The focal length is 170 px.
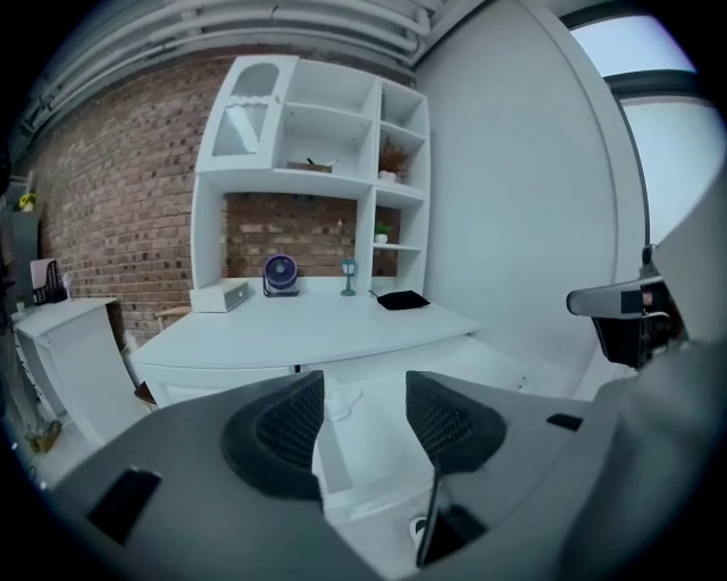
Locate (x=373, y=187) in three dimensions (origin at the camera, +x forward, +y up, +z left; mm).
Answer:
(657, 419, -32)

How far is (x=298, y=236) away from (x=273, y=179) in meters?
0.335

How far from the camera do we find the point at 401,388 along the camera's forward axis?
408 mm

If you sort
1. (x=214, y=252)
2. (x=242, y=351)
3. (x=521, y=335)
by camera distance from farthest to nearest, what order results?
1. (x=214, y=252)
2. (x=521, y=335)
3. (x=242, y=351)

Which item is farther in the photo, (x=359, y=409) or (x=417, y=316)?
(x=417, y=316)

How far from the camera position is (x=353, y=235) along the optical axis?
98.5 cm

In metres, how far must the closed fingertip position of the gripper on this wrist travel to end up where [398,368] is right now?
0.411

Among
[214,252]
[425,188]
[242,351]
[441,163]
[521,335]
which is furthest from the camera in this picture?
[441,163]

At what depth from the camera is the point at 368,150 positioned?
0.651 meters

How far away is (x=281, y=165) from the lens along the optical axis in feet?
2.128

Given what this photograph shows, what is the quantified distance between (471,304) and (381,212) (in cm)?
73.0

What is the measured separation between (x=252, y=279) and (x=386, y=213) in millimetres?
847

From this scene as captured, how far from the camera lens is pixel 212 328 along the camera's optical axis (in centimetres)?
38.5

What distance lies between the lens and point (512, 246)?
0.563 meters

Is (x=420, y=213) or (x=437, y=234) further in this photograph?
(x=437, y=234)

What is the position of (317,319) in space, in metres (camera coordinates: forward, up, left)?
(0.534, -0.101, 0.154)

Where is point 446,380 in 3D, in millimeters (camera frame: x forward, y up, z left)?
(74, -46, -40)

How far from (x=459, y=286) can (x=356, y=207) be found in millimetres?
730

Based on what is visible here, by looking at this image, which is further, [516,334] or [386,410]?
[516,334]

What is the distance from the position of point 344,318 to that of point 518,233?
75.2 centimetres

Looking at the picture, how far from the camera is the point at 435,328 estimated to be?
1.696 ft

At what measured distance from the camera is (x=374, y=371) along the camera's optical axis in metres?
0.441

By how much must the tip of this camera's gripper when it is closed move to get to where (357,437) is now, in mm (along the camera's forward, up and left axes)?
(159, -236, 24)

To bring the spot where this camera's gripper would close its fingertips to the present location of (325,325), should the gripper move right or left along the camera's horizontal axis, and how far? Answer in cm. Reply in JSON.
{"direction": "left", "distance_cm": 12.7}

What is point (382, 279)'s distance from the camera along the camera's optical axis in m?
1.009

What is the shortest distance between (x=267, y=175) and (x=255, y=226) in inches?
13.06

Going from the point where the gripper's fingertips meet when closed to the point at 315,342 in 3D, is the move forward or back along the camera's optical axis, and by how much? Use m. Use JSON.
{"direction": "forward", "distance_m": 0.287}
